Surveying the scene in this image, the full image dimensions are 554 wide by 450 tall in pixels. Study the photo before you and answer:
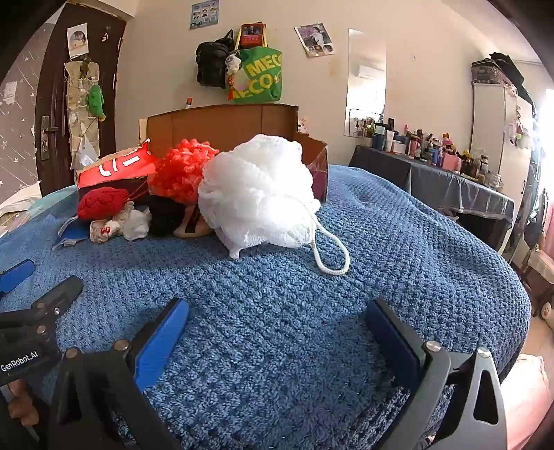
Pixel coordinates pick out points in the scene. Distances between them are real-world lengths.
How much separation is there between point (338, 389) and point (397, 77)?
1777mm

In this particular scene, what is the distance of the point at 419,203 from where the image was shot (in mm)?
299

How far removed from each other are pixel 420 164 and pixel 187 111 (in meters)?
0.95

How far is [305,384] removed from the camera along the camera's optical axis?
6.9 centimetres

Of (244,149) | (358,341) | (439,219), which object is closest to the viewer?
(358,341)

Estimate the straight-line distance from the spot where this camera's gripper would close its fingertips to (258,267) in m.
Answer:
0.03

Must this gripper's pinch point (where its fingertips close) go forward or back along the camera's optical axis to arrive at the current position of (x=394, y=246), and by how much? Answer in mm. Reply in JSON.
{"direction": "forward", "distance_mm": 33}

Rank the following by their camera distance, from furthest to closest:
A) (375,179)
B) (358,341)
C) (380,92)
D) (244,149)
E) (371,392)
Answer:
(380,92) > (375,179) > (244,149) > (358,341) > (371,392)

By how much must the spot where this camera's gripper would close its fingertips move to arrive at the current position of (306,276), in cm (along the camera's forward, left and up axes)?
(0.3, -1.7, 1.4)

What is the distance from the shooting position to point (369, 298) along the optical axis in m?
0.11

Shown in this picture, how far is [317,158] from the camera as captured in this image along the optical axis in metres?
0.21

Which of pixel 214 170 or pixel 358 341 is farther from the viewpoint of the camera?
pixel 214 170

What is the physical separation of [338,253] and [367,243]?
3.5cm

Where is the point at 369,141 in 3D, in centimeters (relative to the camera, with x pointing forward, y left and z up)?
(119.8, -60.6, 65.4)

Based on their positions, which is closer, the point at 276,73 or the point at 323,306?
the point at 323,306

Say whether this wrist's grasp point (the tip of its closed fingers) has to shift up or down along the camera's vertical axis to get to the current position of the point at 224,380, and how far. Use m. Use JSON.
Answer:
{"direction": "down", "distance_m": 0.019}

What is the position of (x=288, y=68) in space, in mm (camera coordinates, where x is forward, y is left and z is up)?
(1027, -69, 1104)

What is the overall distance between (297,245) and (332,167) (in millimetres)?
383

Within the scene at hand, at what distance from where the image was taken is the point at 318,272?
0.14m

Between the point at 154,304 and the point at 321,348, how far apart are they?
0.302ft

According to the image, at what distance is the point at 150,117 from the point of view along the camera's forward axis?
373mm

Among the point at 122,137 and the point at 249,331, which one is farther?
the point at 122,137

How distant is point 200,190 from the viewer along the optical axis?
14.3 centimetres

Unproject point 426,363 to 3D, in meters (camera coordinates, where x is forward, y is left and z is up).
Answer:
(0.053, -0.054, -0.044)

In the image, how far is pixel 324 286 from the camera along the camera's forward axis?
0.12m

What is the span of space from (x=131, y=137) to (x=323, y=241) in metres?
1.72

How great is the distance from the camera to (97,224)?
158 millimetres
